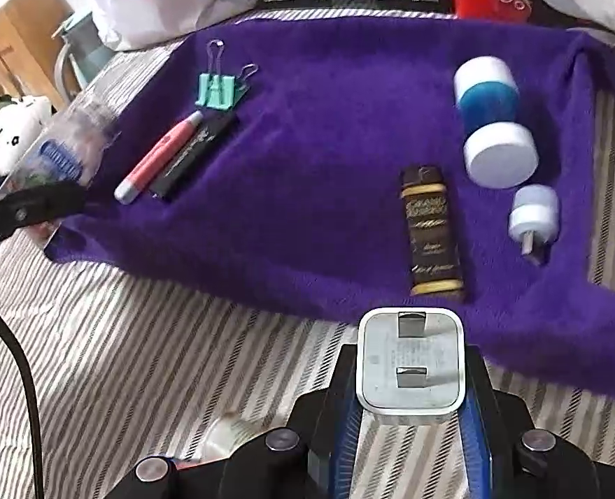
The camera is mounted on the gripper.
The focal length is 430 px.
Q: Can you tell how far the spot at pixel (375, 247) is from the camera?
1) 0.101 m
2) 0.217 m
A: 2
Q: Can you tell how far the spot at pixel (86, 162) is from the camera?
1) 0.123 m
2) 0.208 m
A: 2
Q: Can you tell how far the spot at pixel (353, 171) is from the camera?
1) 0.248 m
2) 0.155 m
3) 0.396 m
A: 1
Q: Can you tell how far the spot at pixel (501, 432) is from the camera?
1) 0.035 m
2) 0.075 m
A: 2
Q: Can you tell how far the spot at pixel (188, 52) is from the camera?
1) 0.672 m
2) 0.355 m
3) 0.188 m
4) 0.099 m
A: 2
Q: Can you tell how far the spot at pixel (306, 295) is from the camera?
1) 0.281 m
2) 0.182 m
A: 2
